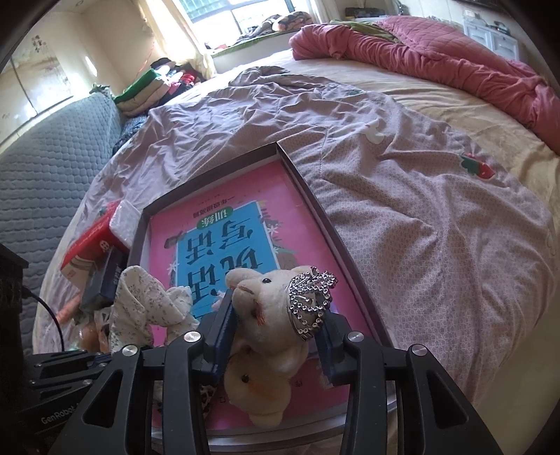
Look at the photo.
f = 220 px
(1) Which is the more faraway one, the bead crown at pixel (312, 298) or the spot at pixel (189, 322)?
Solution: the spot at pixel (189, 322)
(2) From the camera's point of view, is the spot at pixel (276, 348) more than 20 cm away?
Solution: no
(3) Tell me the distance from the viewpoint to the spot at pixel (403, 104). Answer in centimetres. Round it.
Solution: 31 cm
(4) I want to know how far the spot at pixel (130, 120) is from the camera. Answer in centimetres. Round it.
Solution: 119 cm
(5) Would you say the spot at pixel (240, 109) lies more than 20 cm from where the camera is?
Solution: yes
